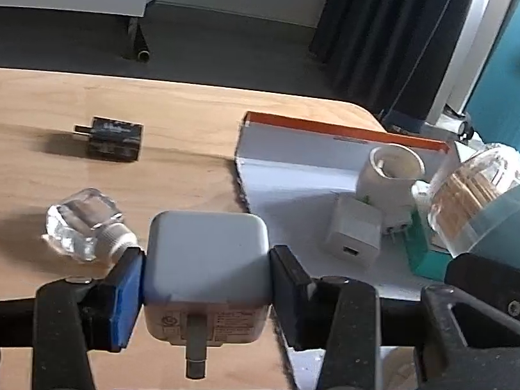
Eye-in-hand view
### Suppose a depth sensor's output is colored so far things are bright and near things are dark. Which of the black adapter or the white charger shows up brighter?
the black adapter

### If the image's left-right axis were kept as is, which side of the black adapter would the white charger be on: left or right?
right

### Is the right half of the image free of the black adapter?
yes

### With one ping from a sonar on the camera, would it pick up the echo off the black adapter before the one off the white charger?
no

